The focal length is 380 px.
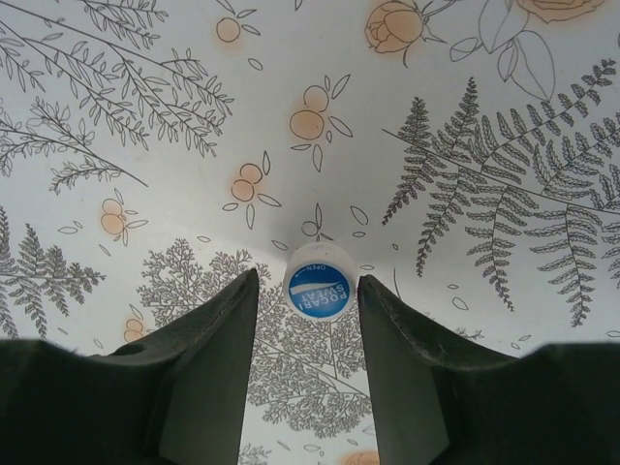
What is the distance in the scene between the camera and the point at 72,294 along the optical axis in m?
0.181

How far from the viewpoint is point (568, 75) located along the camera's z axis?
130 mm

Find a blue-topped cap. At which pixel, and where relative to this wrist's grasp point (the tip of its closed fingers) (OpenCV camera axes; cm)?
(318, 292), offset (0.4, 0.2, -1.4)

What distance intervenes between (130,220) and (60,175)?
0.034 meters

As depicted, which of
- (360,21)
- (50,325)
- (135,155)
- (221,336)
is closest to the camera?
(221,336)

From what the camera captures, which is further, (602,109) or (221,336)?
(602,109)

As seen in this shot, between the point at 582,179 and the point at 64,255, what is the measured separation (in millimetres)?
220

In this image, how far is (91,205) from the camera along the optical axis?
6.43 inches

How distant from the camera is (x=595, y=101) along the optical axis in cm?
13.2

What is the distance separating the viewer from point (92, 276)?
0.577 feet

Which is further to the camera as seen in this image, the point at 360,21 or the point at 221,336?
the point at 360,21

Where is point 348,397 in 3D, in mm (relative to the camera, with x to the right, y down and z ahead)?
(18, 82, 188)

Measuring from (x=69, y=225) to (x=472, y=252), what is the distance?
0.571 ft

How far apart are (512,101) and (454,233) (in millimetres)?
53

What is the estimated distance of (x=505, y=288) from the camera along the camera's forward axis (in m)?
0.160

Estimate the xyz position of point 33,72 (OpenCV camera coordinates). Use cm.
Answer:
(-10.8, -6.1, 14.6)

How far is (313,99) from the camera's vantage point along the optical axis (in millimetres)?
140

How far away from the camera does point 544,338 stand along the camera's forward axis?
0.167 m
